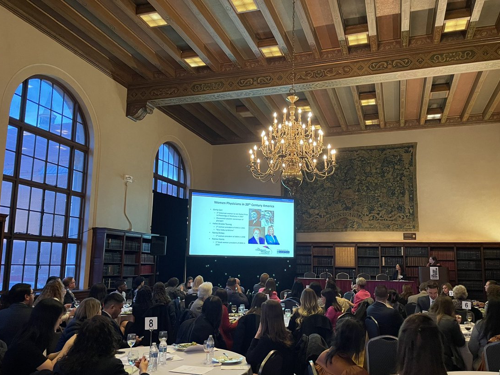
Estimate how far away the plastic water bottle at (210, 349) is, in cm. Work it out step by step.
Endpoints: (209, 335), (209, 364)
True size ≈ 23.4 cm
Size in the image = 364 − 335 = 29 px
Focal length ≈ 420 px
Distance = focal length × true size ÷ size in the image = 420 × 23.4 ÷ 29 = 338.9 cm
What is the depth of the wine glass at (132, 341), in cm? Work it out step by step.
Endpoints: (131, 333), (131, 347)
True size ≈ 11.8 cm
Size in the image = 347 − 333 = 14 px
Distance = focal length × true size ÷ size in the image = 420 × 11.8 ÷ 14 = 354.0 cm
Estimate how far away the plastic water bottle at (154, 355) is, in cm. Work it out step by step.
Endpoints: (154, 342), (152, 371)
True size ≈ 21.3 cm
Size in the image = √((154 − 152)² + (371 − 342)²) = 29 px
Distance = focal length × true size ÷ size in the image = 420 × 21.3 ÷ 29 = 308.5 cm
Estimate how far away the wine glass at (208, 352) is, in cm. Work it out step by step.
Endpoints: (209, 337), (209, 364)
True size ≈ 21.6 cm
Size in the image = 364 − 337 = 27 px
Distance = focal length × true size ÷ size in the image = 420 × 21.6 ÷ 27 = 336.0 cm
